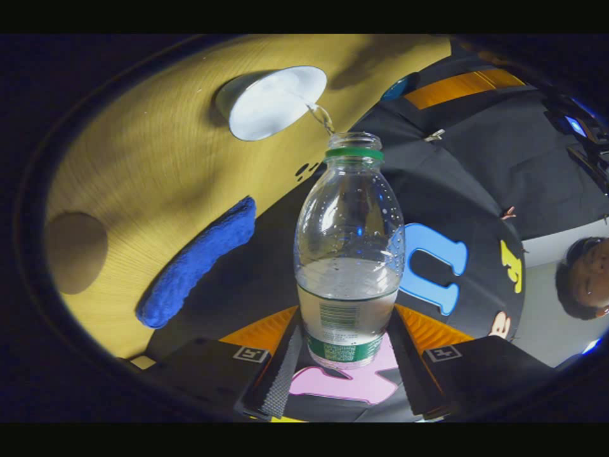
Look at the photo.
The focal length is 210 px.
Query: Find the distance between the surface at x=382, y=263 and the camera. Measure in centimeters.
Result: about 9.8 cm
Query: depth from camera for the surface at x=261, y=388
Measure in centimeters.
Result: about 5.6 cm
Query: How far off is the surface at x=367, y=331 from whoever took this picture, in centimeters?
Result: about 10.6 cm
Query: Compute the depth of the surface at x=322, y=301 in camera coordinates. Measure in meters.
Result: about 0.106 m
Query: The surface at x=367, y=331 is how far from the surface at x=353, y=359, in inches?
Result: about 1.2 in
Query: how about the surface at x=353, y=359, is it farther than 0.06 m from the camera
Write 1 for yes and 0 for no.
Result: 1
